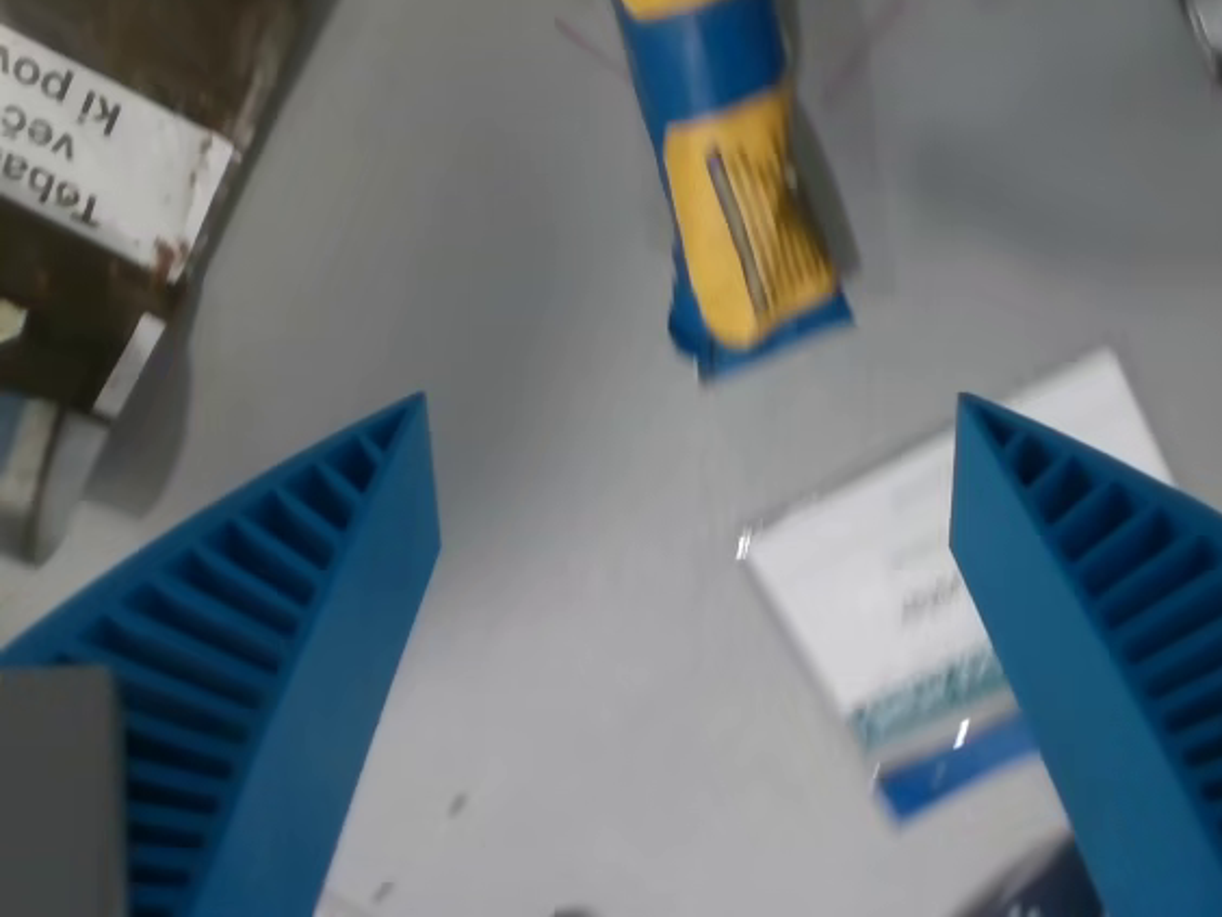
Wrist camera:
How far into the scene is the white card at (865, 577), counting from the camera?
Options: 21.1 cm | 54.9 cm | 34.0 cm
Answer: 34.0 cm
